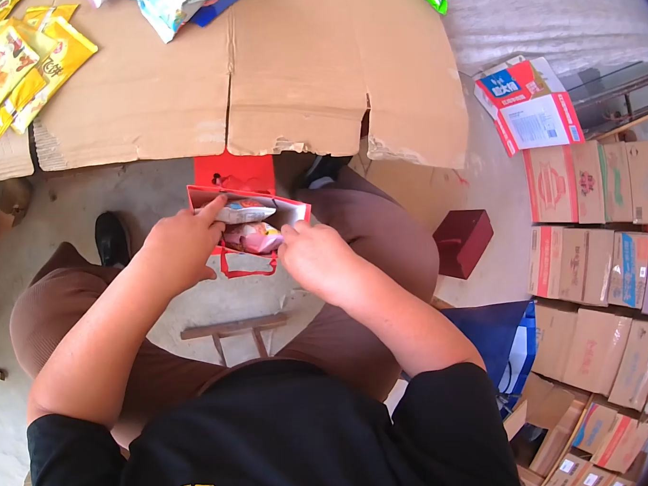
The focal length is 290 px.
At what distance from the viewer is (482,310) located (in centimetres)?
57.8

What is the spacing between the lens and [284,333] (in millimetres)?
880

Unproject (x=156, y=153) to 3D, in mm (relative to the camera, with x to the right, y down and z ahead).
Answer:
(-217, -119, 328)

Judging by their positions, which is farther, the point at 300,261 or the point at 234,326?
the point at 234,326

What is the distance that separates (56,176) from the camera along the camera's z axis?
0.552 m

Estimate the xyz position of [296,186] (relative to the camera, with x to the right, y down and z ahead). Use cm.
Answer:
(-7.7, -15.8, 81.7)

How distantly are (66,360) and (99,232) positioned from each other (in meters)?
0.551

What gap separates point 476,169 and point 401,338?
1.247 metres

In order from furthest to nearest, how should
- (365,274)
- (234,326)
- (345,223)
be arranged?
(234,326) > (345,223) > (365,274)

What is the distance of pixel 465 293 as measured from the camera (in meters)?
1.264

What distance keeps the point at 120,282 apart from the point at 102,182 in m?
0.571

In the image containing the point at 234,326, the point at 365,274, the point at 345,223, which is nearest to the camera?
the point at 365,274

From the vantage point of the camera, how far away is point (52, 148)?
0.242 m

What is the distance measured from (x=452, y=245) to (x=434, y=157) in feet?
1.675

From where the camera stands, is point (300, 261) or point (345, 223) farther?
point (345, 223)

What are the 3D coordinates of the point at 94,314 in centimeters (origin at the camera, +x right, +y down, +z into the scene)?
(-23.2, 7.8, 22.8)

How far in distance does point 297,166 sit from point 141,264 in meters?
0.629

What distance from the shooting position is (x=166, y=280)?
27.6cm

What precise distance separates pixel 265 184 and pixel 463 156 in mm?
469

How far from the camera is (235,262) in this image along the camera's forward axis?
810 millimetres

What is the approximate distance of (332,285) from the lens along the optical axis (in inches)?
13.95

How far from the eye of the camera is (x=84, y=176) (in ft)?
1.939
